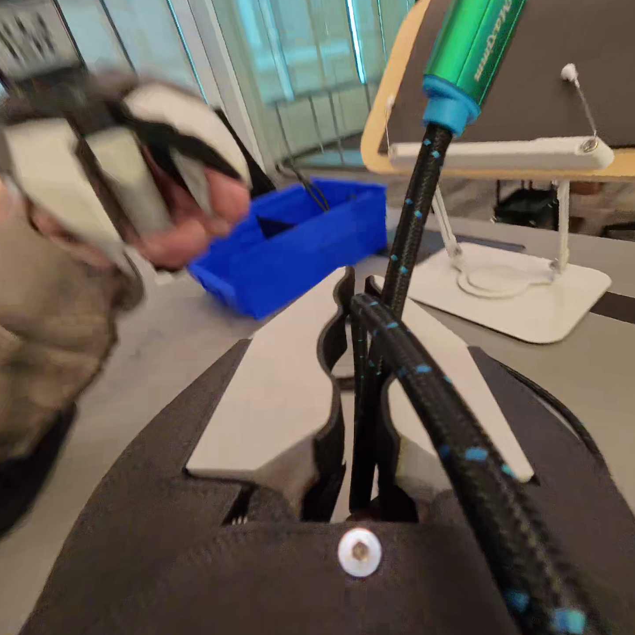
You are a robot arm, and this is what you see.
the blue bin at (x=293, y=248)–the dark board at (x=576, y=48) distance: 364 mm
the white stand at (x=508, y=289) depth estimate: 402 mm
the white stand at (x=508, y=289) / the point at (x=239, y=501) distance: 425 mm
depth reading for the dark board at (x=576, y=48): 282 mm
